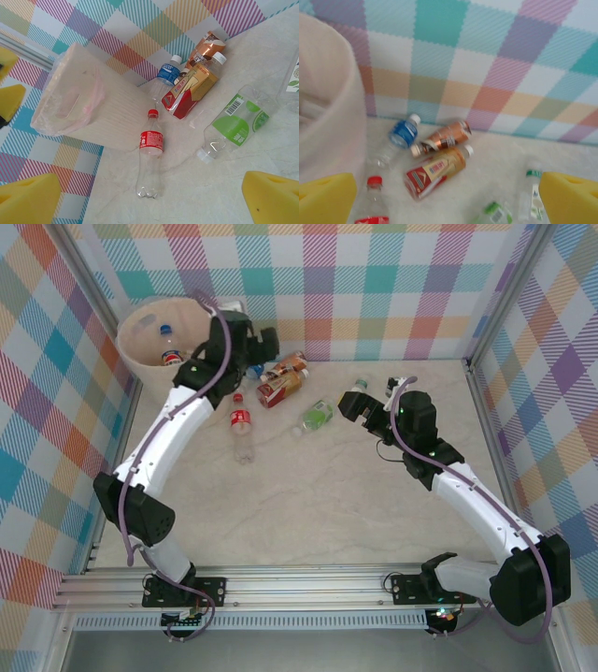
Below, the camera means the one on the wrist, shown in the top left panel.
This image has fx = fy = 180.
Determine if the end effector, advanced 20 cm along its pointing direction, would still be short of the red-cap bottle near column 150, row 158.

Yes.

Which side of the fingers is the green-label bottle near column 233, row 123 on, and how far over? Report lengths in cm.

Right by 14.4 cm.

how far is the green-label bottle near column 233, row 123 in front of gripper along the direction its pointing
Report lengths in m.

0.203 m.

